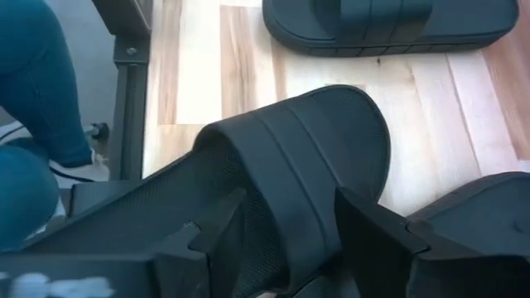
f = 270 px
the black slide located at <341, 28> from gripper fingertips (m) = 0.156
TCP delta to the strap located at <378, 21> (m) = 0.073 to the right, 0.076 up, 0.128 forward
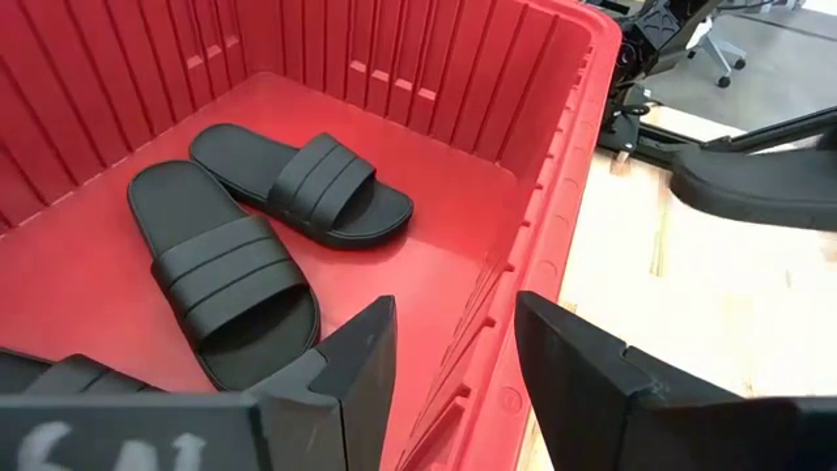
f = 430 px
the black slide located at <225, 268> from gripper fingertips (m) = 0.263
